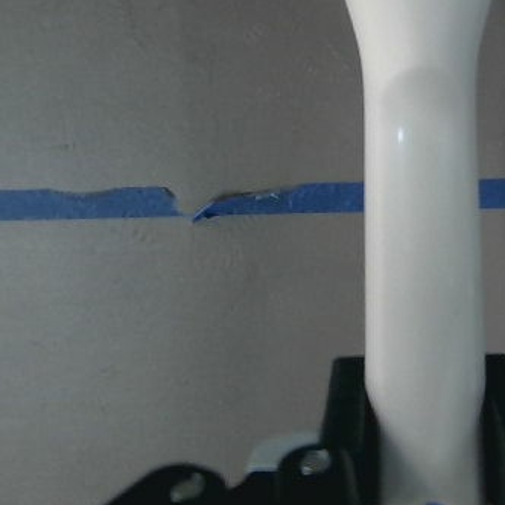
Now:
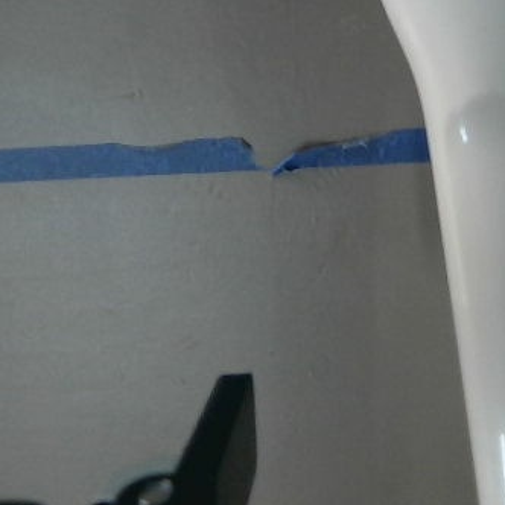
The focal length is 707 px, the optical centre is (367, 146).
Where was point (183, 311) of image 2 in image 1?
[105, 343]
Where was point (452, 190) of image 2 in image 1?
moved
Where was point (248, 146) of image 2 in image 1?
[171, 195]
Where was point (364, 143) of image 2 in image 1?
[275, 195]
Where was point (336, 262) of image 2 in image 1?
[248, 300]
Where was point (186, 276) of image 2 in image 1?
[109, 311]
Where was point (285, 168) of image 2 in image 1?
[204, 215]
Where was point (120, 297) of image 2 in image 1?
[46, 330]
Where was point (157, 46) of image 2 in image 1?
[91, 104]
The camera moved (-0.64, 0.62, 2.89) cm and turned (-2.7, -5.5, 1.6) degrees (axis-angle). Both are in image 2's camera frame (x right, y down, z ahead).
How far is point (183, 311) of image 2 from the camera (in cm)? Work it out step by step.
Same point in image 1: (105, 343)
Lens distortion: small
Corrected for the turn = (105, 343) rotated by (2.7, 5.5, -1.6) degrees = (187, 308)
Parallax in x = 187 - 183 = 4 px, too small to triangulate
Depth ≈ 21.2 cm
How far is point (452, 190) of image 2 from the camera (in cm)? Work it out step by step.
Same point in image 1: it moved, so can't triangulate
Depth ≈ 13.2 cm
